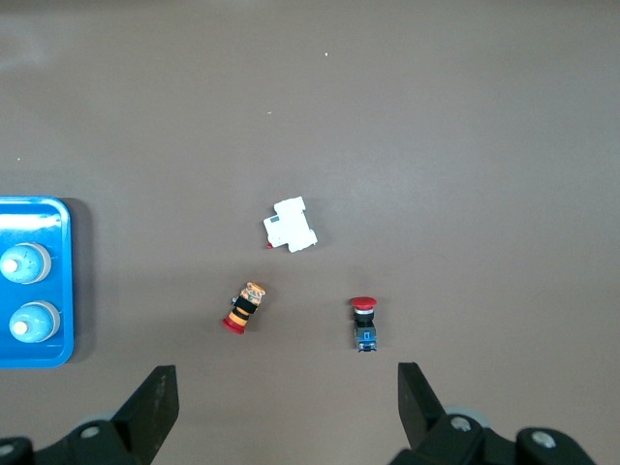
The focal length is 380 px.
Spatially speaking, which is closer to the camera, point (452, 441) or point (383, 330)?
point (452, 441)

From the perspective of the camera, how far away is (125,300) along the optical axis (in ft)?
1.966

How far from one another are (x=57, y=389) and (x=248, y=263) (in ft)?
1.234

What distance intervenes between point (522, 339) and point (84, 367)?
712 mm

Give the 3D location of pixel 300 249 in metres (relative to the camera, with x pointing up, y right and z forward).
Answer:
(-0.023, -0.017, 0.563)

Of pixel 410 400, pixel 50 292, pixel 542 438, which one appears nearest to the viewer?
pixel 542 438

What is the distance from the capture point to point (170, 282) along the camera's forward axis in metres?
0.598

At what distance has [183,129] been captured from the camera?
0.589m

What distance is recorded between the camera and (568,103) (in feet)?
1.932

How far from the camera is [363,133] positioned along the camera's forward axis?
0.591 metres

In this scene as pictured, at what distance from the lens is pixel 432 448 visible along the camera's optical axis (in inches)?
3.69

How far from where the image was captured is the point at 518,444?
0.097 meters

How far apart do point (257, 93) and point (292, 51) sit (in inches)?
3.35

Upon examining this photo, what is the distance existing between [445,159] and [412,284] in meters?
0.205

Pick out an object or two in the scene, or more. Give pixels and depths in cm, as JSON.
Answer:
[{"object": "red push button", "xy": [363, 323], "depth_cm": 57.0}]

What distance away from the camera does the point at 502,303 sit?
0.601 m

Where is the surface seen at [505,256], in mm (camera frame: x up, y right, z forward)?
(-36, 309, 598)

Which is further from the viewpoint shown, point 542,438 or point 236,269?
point 236,269
